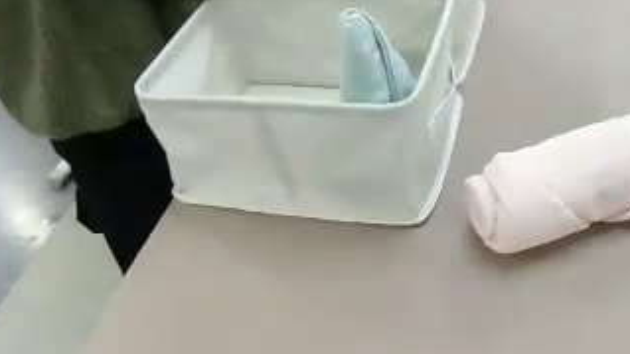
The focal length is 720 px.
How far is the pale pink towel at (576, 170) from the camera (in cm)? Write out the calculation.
True size ~ 8.5 cm
Opposite edges: (566, 132), (592, 223)
Size in the image = sqrt((592 - 566)**2 + (223 - 132)**2) = 95 px
Depth = focal length * true size / size in the image = 720 * 8.5 / 95 = 64.4 cm
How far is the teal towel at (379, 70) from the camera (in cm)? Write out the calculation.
True size ~ 6.5 cm
Opposite edges: (379, 28), (379, 103)
Size in the image = 103 - 28 = 75 px
Depth = focal length * true size / size in the image = 720 * 6.5 / 75 = 62.4 cm
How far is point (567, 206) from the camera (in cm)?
60.7
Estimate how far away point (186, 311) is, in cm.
63.3
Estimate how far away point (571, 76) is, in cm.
83.0
